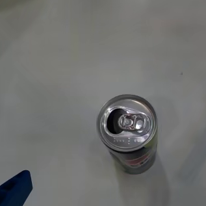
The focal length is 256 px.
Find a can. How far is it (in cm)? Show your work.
Position in the image: (127, 131)
Opposite edges: (108, 149), (156, 114)
Size in pixels = √((156 - 108)² + (149 - 114)²) = 59 px
Real size ≈ 4.9 cm
Distance from the camera = focal length × real size / size in pixels = 256 × 4.9 / 59 = 21.3 cm
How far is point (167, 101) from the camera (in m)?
0.34
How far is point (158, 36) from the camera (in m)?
0.39
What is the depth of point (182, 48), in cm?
37.1
